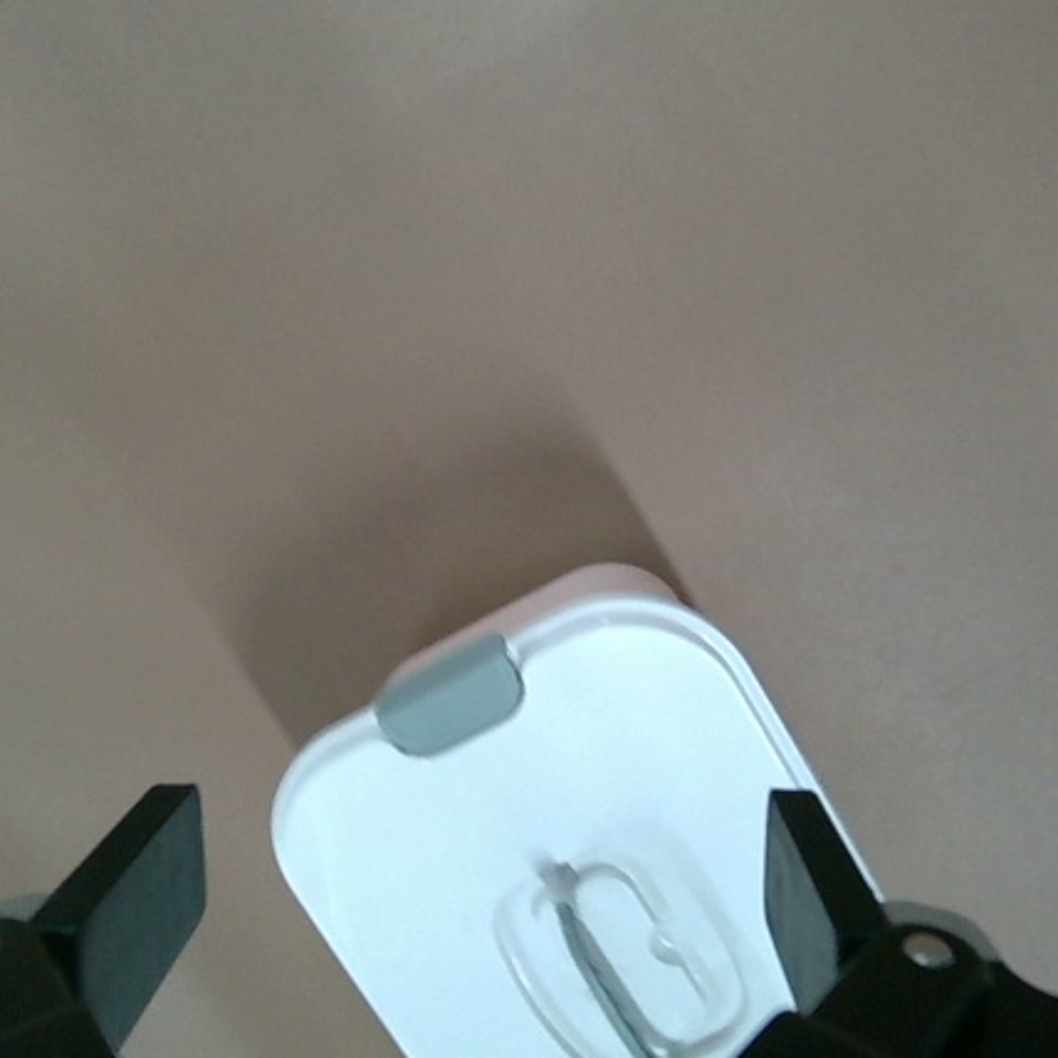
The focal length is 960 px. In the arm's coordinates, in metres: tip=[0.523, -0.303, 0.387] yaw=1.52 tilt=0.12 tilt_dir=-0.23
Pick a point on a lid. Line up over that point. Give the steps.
Lid: at (522, 849)
Going straight down, the gripper lands at: (540, 448)
Offset right in the picture ≈ -0.007 m
Offset up in the picture ≈ -0.158 m
Picture right, in the arm's axes = (cos(yaw), sin(yaw)) = (cos(1.52), sin(1.52)) = (0.051, 0.999)
Picture up, in the arm's axes = (-sin(yaw), cos(yaw)) = (-0.999, 0.051)
Move = offset right × picture right + offset up × picture up = -0.007 × (0.051, 0.999) + (-0.158) × (-0.999, 0.051) = (0.157, -0.015) m
New position = tip + move = (0.523, -0.303) + (0.157, -0.015) = (0.680, -0.318) m
Distance to move = √(0.157² + (-0.015)²) = 0.158 m
Lined up already (within 0.02 m)? 0.158 ≥ 0.02, so no
